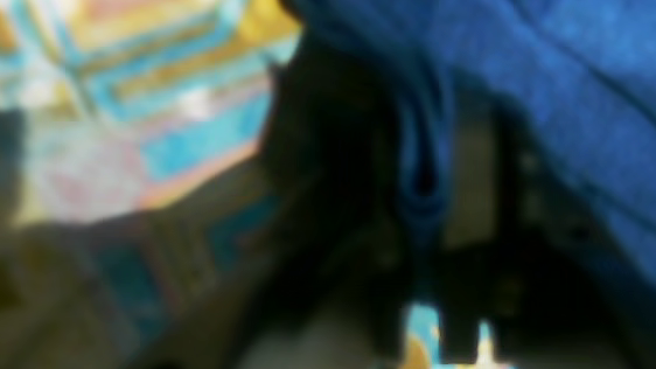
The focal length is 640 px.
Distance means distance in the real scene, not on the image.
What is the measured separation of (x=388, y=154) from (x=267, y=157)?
0.021 m

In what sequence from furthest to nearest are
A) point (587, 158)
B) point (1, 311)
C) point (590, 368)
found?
1. point (587, 158)
2. point (1, 311)
3. point (590, 368)

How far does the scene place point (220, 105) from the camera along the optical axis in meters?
0.106

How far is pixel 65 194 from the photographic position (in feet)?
0.335

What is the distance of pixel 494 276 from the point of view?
0.095 metres

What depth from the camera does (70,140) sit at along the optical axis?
0.101 meters

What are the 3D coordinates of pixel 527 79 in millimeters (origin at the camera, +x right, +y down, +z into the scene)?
(40, -21, 123)

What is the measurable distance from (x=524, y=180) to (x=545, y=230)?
0.46 inches

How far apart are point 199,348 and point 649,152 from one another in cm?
11.1

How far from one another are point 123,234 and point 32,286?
1.4 centimetres

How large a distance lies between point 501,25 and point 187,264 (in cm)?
7.1

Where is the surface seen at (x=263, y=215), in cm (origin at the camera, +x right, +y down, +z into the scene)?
(-1.0, 0.5, 11.1)

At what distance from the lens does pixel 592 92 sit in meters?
0.128

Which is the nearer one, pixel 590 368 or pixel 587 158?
pixel 590 368

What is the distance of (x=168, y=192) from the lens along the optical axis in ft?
0.348

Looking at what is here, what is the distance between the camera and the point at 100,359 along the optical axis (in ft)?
0.352

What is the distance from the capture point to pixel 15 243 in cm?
10.1

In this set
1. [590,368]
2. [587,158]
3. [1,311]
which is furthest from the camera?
[587,158]

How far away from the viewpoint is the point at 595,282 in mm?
73

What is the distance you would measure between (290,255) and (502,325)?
0.038 metres

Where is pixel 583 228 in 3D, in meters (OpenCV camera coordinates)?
(0.035, 0.006, 0.083)
